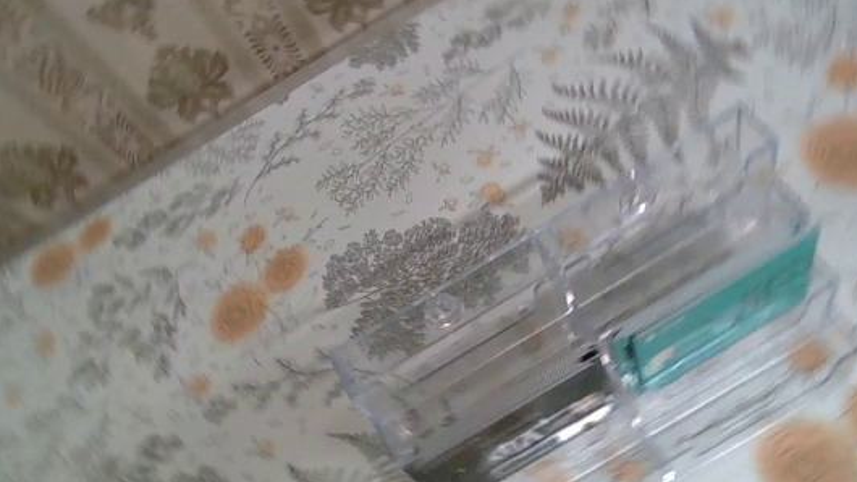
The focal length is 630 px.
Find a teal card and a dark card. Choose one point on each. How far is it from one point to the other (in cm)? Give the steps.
Teal card: pixel (720, 314), depth ≈ 26.3 cm
Dark card: pixel (518, 435), depth ≈ 26.7 cm
Gap across the image ≈ 9.9 cm
Depth gap = 26.7 - 26.3 = 0.4 cm
Straight-line distance = √(gap across the image² + depth gap²) = √(9.9² + 0.4²) = 9.9 cm
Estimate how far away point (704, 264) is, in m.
0.333
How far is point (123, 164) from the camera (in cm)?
51.5
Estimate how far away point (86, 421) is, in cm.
40.9
